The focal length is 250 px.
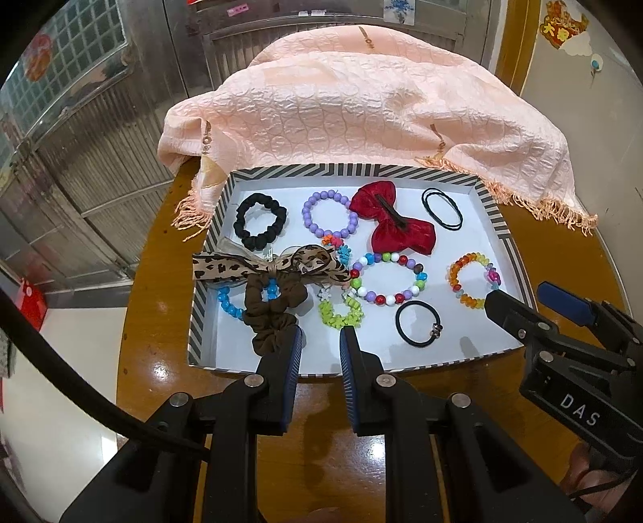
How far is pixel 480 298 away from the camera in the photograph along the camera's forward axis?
225 mm

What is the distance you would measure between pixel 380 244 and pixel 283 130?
0.21m

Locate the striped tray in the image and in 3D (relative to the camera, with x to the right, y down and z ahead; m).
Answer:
(504, 233), at (0.217, -0.043, 0.231)

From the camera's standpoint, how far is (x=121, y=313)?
1076 mm

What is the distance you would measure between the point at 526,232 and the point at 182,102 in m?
0.55

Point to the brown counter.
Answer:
[161,322]

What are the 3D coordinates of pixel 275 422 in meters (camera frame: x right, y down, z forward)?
(-0.014, 0.046, 0.064)

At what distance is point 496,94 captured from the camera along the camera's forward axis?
10.67 inches

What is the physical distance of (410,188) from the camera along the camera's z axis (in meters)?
0.30

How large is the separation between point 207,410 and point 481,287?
27.1 centimetres

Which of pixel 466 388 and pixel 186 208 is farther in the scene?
pixel 186 208

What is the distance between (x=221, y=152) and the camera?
0.27 meters

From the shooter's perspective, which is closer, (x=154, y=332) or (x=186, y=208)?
(x=154, y=332)

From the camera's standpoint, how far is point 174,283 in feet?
0.81

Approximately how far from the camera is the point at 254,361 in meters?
0.20

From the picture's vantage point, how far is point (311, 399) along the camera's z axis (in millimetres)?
188

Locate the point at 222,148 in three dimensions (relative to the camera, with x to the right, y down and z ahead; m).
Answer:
(-0.127, -0.154, 0.268)

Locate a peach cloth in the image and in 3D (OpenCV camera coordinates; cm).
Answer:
[342,109], at (2.6, -20.7, 26.9)

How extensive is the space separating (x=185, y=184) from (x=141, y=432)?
0.39 m

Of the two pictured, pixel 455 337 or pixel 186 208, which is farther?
pixel 186 208

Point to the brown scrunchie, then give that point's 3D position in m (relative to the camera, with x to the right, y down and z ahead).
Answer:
(273, 310), at (-0.040, 0.033, 0.200)
